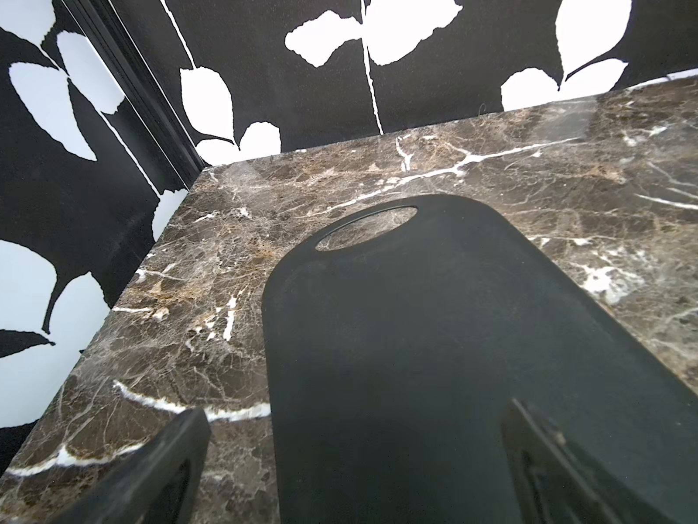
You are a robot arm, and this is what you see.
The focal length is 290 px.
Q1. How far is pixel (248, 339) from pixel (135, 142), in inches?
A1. 12.7 inches

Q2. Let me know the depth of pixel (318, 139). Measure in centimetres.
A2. 41.5 centimetres

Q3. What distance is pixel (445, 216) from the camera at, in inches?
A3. 10.3 inches

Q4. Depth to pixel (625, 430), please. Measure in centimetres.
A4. 14.1 centimetres

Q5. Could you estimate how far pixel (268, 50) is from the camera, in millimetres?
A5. 353 millimetres

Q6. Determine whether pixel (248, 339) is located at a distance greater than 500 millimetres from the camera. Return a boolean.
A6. false

